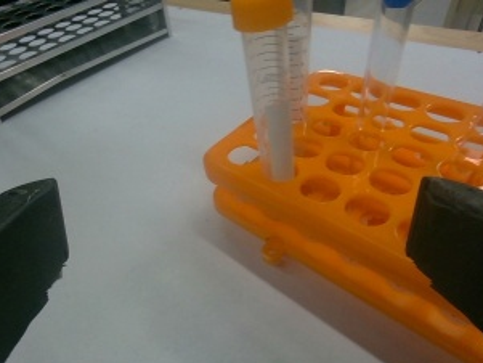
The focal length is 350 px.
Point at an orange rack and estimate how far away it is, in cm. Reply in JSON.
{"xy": [331, 217], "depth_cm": 14.6}
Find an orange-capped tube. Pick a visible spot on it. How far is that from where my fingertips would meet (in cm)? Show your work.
Where the fingertips would meet: at (238, 212), depth ≈ 11.2 cm
Orange-capped tube: at (255, 20), depth ≈ 11.5 cm
Forward = object depth − fingertip depth = 11.5 − 11.2 = 0.3 cm
Right of the fingertips ≈ 0.6 cm
Down from the fingertips ≈ -6.3 cm
Total distance = √(forward² + right² + down²) = √(0.3² + 0.6² + (-6.3)²) = 6.3 cm
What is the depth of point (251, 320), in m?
0.17
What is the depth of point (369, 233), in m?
0.14
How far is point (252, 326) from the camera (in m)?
0.17
